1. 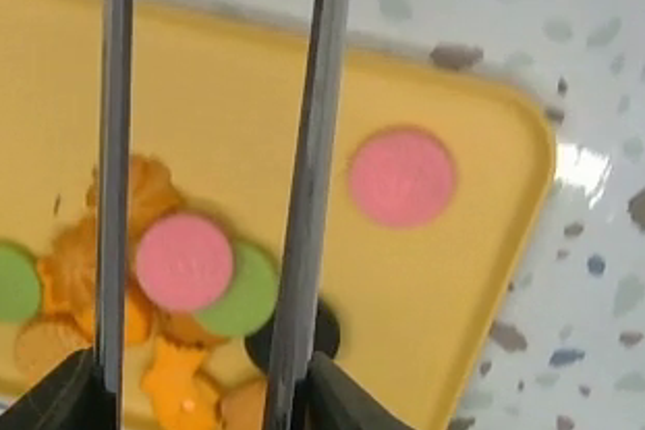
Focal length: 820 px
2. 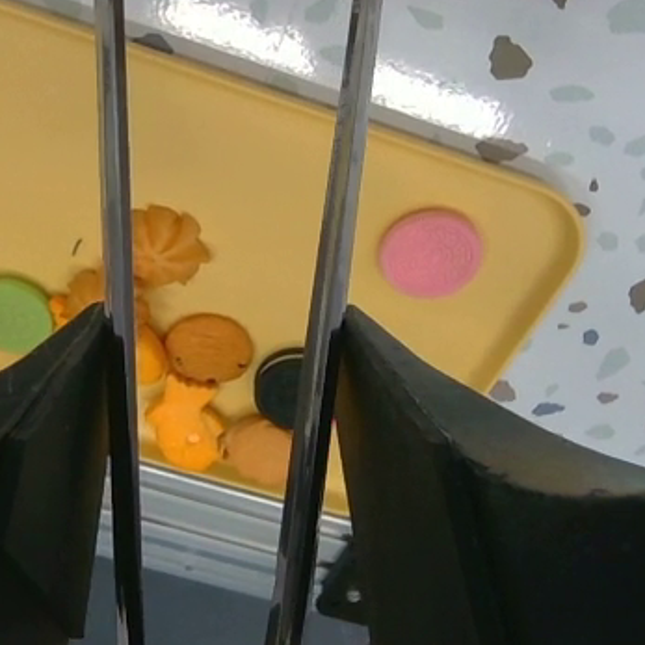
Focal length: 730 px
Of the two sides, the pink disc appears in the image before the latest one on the left.
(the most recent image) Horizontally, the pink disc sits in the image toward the right.
